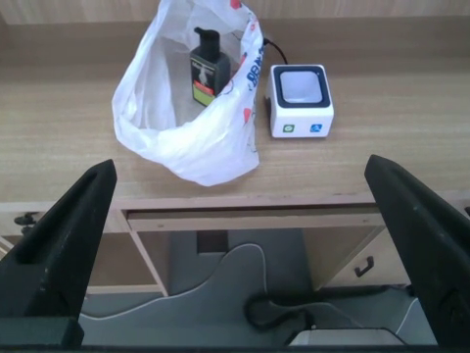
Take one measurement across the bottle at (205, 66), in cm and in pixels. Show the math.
Actual size ≈ 6.3 cm
Edges: (191, 66), (229, 66)
Apparent size = 229 − 191 = 38 px
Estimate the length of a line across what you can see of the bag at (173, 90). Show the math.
Actual size ≈ 22.2 cm
Edges: (116, 88), (254, 94)
Apparent size = √((254 − 116)² + (94 − 88)²) = 138 px
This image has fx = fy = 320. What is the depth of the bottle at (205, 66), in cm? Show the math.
Distance from the camera = focal length × actual size / apparent size = 320 × 6.3 / 38 = 53.1 cm
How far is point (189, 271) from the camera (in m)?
1.140
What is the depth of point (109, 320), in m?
1.051
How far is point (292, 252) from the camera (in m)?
1.178
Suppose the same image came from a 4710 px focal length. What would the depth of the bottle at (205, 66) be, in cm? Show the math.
Distance from the camera = focal length × actual size / apparent size = 4710 × 6.3 / 38 = 780.9 cm
